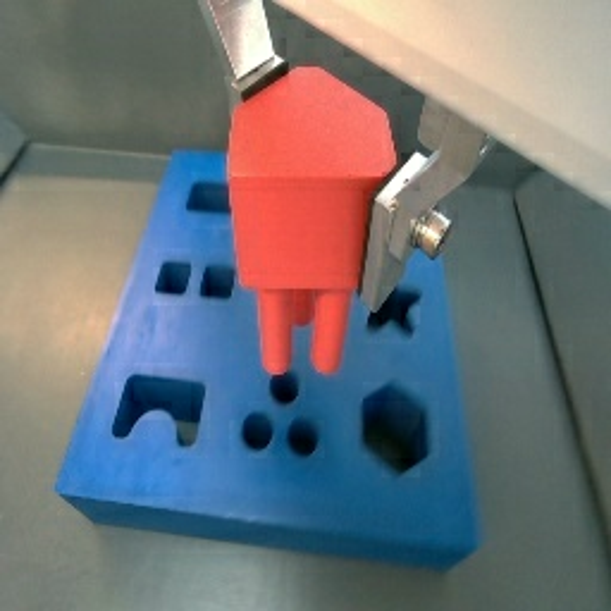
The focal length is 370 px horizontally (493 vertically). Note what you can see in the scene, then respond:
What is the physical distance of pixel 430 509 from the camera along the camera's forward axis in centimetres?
19.8

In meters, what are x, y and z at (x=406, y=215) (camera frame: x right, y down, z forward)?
(0.030, -0.019, 0.104)

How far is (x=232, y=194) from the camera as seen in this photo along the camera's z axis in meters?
0.11

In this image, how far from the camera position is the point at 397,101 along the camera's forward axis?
0.35 meters

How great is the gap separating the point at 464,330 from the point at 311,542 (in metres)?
0.18

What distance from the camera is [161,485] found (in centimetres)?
20.1

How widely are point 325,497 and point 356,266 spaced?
0.376 feet

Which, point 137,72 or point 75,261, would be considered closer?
point 75,261

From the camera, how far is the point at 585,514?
244mm

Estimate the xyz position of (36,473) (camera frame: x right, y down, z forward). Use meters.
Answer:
(-0.178, 0.086, 0.251)

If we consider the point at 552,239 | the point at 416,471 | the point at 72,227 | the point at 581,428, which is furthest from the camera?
the point at 72,227

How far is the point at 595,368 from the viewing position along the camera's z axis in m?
0.27

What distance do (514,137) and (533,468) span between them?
0.25m

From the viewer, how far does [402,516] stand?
0.20 metres

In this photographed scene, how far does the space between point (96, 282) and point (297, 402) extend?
0.707 ft

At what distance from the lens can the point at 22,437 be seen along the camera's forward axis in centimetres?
26.2

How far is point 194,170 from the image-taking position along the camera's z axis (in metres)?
0.32

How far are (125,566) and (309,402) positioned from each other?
13.6 centimetres

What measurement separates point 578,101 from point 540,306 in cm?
31.1

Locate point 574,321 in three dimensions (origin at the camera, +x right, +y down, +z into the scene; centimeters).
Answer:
(21.7, 0.9, 29.1)

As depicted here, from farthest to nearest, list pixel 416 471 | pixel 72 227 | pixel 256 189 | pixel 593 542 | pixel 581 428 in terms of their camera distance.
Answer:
1. pixel 72 227
2. pixel 581 428
3. pixel 593 542
4. pixel 416 471
5. pixel 256 189

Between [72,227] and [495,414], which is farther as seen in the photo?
[72,227]

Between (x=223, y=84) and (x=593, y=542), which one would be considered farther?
(x=223, y=84)
